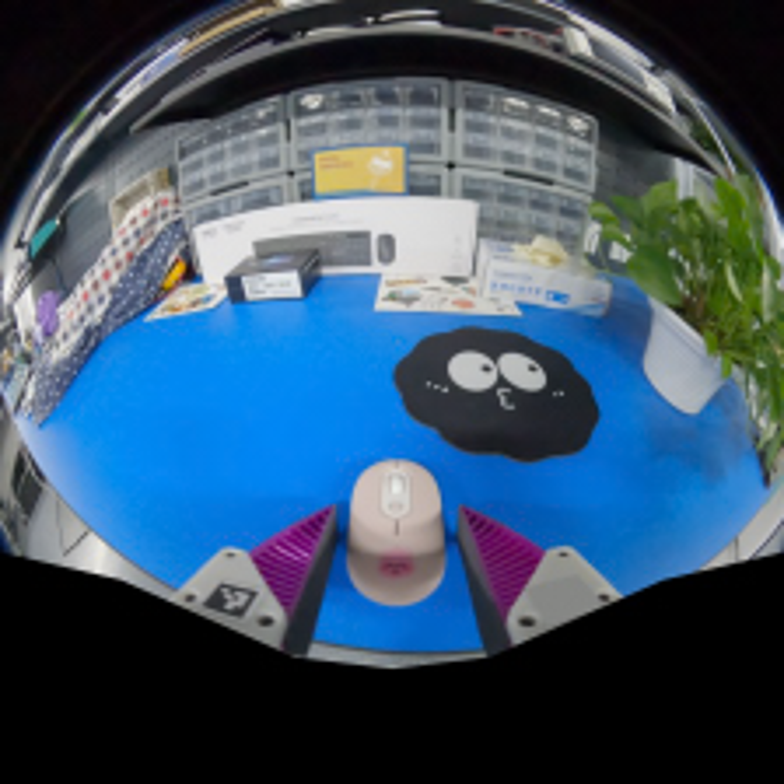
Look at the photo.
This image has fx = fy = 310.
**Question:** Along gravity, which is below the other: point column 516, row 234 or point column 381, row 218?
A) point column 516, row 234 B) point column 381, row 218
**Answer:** A

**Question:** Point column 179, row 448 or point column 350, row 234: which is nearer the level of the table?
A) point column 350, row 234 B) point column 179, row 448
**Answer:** B

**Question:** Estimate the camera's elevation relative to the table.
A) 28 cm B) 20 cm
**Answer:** B

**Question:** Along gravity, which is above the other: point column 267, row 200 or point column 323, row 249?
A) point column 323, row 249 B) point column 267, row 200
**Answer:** B

